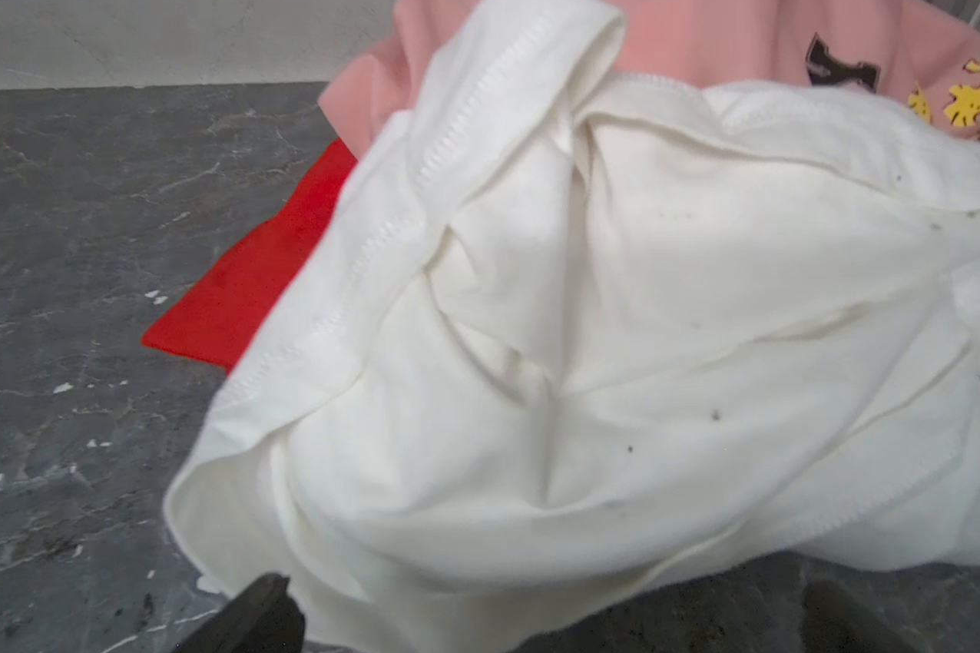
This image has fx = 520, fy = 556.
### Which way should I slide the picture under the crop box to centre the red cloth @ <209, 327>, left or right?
Right

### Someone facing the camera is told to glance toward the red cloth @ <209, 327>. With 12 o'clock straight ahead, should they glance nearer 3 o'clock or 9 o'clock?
3 o'clock

